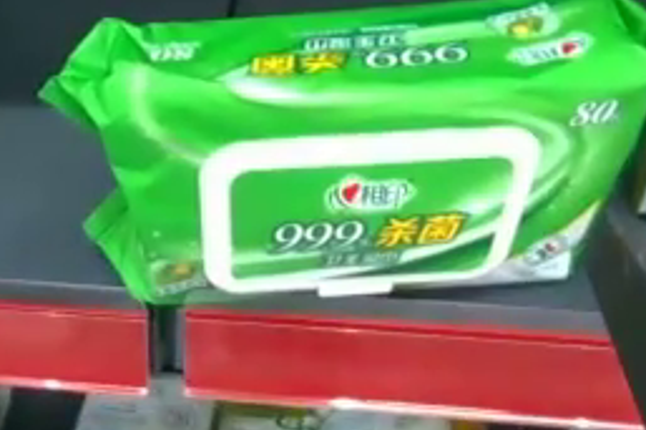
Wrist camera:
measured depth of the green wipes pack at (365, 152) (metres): 0.282
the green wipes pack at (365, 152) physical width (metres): 0.111
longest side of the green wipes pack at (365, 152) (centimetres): 18.9
